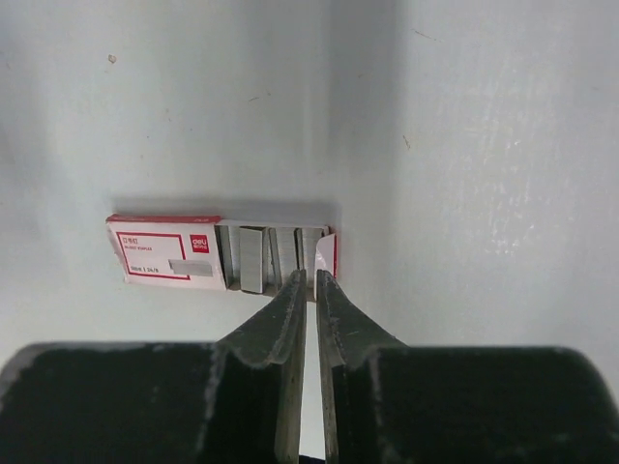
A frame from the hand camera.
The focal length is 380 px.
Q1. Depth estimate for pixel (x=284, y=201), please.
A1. 7.0 inches

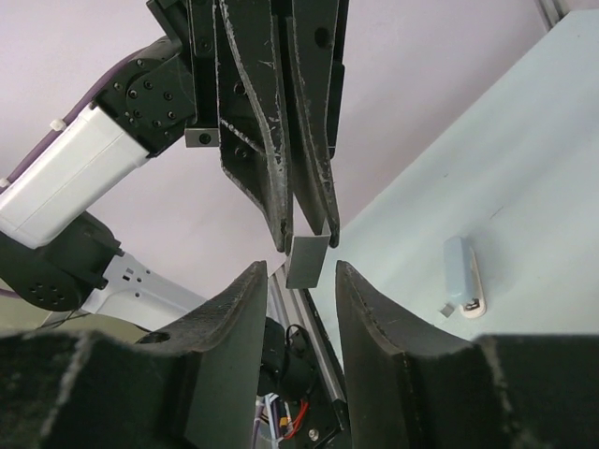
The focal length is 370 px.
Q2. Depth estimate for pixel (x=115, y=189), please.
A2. 26.6 inches

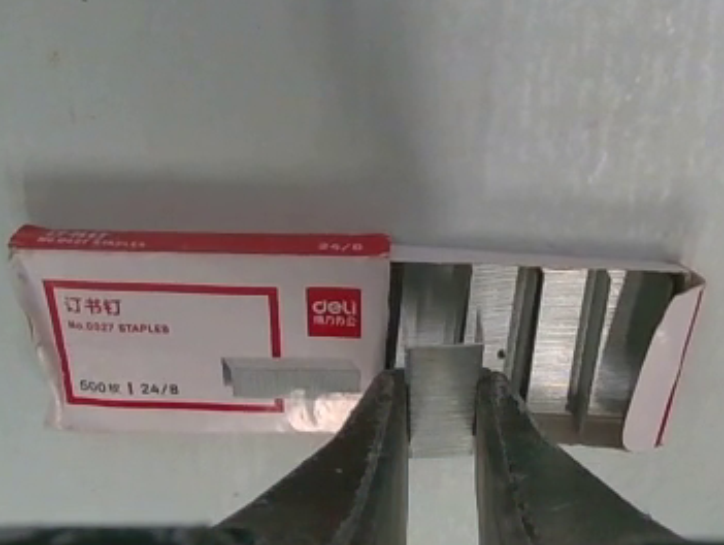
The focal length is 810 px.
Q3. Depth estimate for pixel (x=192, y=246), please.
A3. 5.7 inches

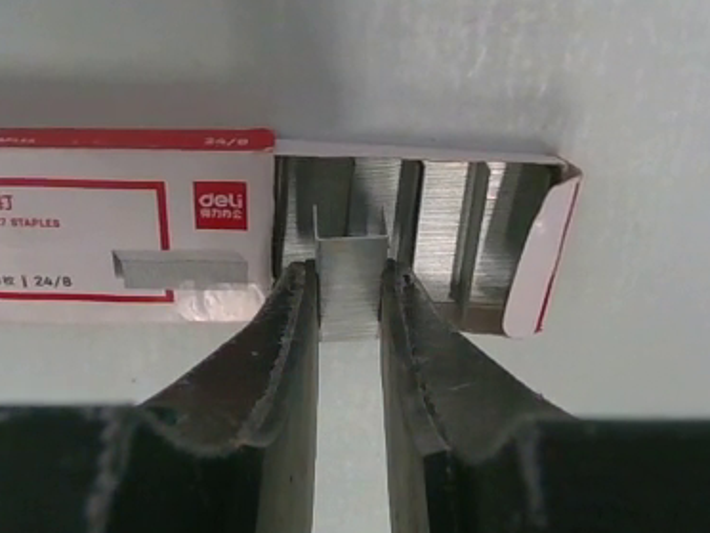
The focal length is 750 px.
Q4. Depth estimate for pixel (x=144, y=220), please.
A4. 5.4 inches

